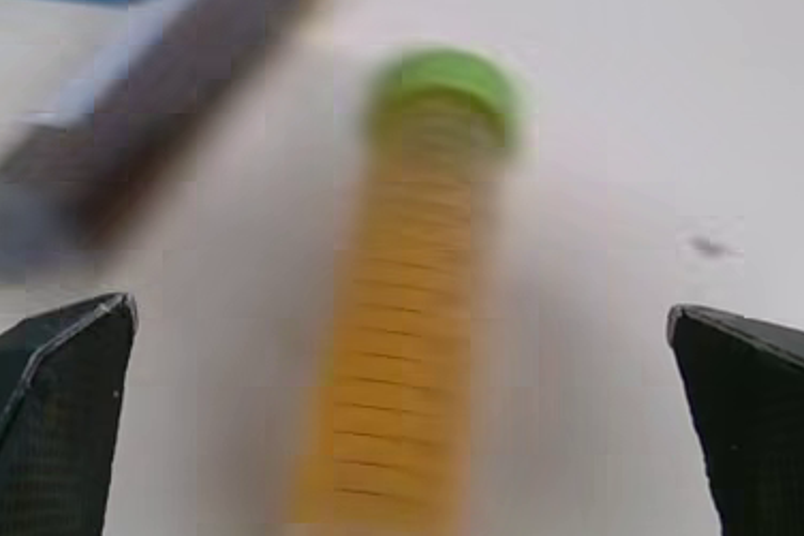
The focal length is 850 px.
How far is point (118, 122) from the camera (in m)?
0.173
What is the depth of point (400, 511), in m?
0.130
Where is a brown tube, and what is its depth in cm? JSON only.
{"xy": [84, 165], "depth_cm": 16.7}
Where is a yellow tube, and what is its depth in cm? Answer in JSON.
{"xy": [373, 519], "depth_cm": 12.9}
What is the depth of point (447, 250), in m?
0.159
